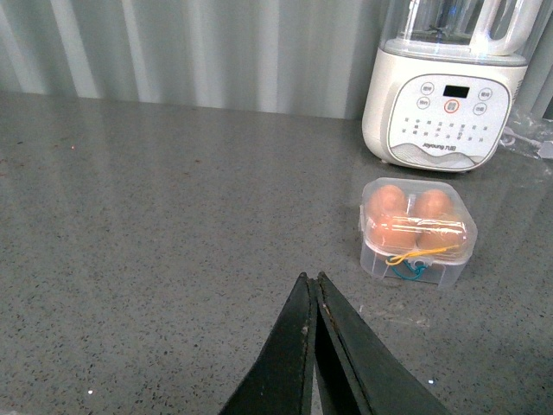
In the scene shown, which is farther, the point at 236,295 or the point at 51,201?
the point at 51,201

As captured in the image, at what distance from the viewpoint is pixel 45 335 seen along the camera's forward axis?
25.9 centimetres

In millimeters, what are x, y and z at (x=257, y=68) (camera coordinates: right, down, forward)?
(-39, -308, 736)

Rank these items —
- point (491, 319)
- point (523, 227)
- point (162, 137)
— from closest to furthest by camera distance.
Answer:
1. point (491, 319)
2. point (523, 227)
3. point (162, 137)

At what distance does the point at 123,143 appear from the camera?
583 mm

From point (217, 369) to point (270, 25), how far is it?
66.1 cm

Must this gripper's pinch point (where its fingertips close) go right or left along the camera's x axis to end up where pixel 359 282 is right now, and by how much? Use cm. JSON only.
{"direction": "right", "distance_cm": 7.0}

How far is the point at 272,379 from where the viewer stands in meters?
0.061

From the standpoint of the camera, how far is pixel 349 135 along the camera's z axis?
68.3 centimetres

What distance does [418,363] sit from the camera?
256 millimetres

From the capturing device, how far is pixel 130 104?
78.7 centimetres

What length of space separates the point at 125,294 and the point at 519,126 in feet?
2.453

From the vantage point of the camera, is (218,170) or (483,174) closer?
(218,170)

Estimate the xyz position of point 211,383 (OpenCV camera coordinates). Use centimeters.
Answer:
(-4.4, 11.6, 23.3)

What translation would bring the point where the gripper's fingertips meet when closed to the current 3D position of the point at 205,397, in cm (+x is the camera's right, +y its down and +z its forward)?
(-5.5, 10.0, 12.3)

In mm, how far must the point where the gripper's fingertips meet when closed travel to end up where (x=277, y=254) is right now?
254

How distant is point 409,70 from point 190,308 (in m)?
0.411

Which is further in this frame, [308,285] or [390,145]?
[390,145]

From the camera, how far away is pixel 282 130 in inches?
27.10

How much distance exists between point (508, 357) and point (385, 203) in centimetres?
15.9

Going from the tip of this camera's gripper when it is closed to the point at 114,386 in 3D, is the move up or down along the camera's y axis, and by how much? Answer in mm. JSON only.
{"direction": "down", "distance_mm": 94}

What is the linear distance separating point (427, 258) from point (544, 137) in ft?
1.734

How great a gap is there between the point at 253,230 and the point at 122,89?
60.4 cm

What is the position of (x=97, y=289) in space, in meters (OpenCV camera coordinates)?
(-0.157, 0.067, 0.300)

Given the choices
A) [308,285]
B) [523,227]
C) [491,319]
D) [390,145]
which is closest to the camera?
[308,285]

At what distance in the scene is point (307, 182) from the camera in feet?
1.624

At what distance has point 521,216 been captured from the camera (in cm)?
45.1
